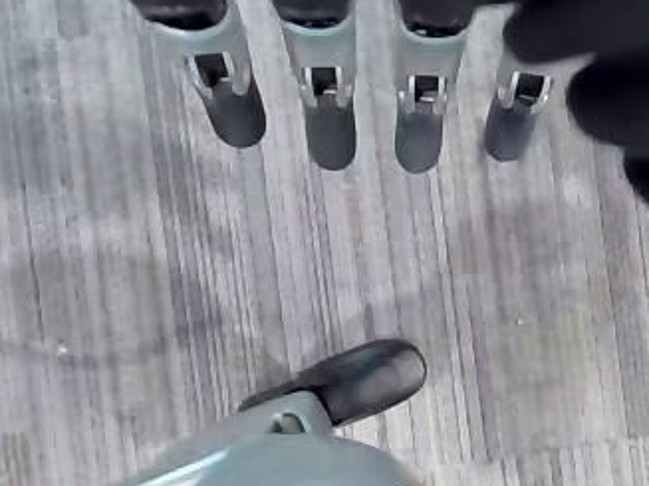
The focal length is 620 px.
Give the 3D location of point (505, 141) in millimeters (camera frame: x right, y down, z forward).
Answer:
(57, -31, 189)

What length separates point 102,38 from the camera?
63.4 centimetres

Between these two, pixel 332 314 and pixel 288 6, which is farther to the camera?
pixel 332 314

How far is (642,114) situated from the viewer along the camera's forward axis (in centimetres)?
6.6

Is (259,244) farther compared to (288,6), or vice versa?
(259,244)

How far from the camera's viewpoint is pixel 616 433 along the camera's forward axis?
58.1 cm

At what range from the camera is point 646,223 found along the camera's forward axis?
58.9cm

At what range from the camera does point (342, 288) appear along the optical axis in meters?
0.595

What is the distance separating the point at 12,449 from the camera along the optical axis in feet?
2.023

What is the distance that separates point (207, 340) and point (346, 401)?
0.489 feet

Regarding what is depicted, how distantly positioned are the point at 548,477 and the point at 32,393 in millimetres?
502

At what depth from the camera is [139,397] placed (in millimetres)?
610

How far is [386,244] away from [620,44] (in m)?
0.537

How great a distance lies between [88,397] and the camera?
0.614 meters

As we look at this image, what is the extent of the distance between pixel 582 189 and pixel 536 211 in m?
0.051

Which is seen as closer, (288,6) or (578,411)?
(288,6)

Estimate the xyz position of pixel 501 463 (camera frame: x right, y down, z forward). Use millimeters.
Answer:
(174, 218, 584)

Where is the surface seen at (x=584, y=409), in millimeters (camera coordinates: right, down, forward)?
(260, 167, 584)

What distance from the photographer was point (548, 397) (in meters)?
0.586

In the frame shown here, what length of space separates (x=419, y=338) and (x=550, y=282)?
5.65 inches

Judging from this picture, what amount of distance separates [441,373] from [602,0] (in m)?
0.558
